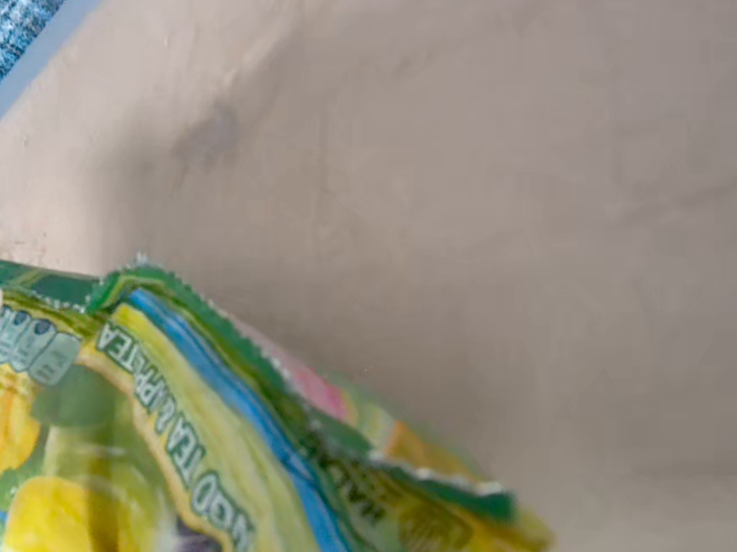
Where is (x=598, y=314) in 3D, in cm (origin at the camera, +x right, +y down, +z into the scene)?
(4.0, 0.8, 12.8)

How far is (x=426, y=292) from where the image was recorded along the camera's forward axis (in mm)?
139

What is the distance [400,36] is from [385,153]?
2.5 cm

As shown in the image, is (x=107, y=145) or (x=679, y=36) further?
(x=107, y=145)

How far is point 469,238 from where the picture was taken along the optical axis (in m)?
0.138

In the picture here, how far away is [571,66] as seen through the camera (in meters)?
0.136

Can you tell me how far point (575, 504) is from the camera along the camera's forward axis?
0.407 feet

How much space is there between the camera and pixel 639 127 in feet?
0.428

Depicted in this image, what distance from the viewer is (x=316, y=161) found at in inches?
6.01

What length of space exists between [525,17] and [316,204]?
5.4 centimetres

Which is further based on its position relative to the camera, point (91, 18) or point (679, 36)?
point (91, 18)

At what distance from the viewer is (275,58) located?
16.1 centimetres

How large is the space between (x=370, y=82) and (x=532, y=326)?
0.065 metres

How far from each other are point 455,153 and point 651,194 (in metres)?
0.036

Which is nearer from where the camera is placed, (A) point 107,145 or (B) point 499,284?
(B) point 499,284

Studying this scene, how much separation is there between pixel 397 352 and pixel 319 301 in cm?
2.3

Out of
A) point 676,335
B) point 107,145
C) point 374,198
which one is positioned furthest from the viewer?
point 107,145

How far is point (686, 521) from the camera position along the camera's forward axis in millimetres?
119

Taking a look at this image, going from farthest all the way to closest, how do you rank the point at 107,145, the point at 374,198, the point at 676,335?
the point at 107,145
the point at 374,198
the point at 676,335

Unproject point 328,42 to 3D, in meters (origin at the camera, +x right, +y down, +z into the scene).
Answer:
(-0.012, -0.054, 0.156)

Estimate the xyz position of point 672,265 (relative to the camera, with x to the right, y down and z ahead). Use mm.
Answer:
(51, 0, 126)

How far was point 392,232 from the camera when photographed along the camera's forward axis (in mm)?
143

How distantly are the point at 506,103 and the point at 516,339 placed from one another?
4.6 centimetres
